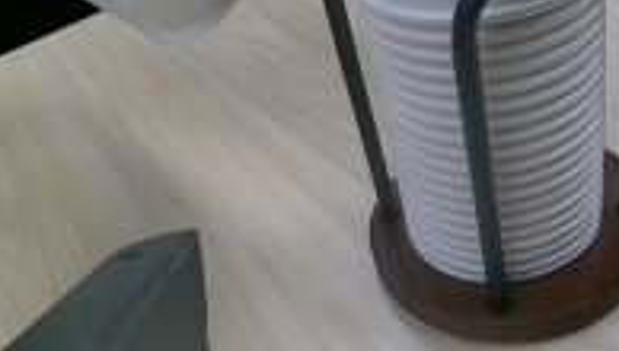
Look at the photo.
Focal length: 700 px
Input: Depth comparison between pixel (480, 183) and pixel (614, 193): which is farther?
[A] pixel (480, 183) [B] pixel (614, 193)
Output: [B] pixel (614, 193)
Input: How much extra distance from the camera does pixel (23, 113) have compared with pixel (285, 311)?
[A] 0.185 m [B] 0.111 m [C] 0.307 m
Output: [A] 0.185 m
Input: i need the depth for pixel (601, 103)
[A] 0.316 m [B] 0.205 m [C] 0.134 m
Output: [B] 0.205 m
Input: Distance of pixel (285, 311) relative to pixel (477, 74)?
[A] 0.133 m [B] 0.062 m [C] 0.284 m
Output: [A] 0.133 m
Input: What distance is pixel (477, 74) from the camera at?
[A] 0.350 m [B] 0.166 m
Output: [B] 0.166 m
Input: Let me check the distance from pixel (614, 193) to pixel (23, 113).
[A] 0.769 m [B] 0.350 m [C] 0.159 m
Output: [B] 0.350 m
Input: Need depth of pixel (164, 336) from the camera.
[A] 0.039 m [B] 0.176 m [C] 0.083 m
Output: [C] 0.083 m
